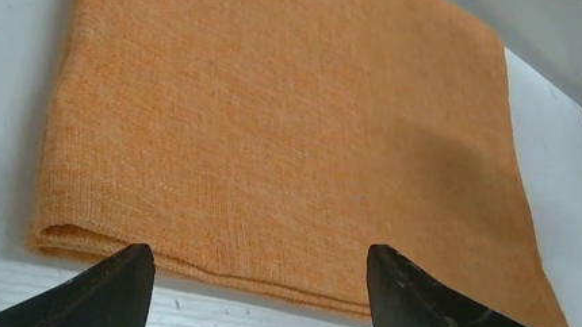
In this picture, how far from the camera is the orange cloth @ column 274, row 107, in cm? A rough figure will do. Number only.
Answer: 35
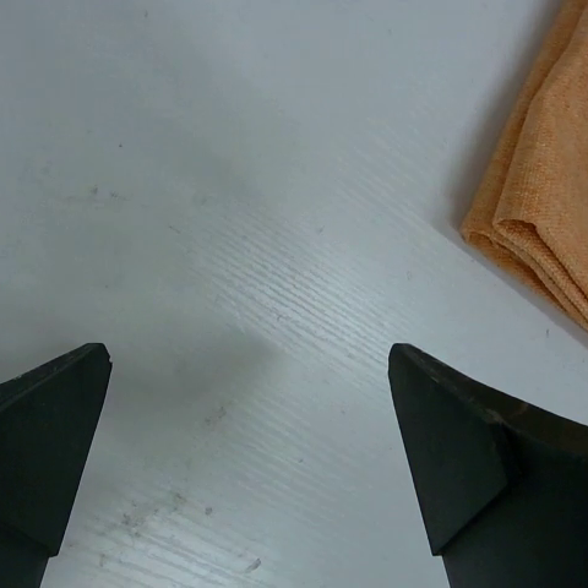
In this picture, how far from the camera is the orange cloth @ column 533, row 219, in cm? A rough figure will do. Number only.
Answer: 19
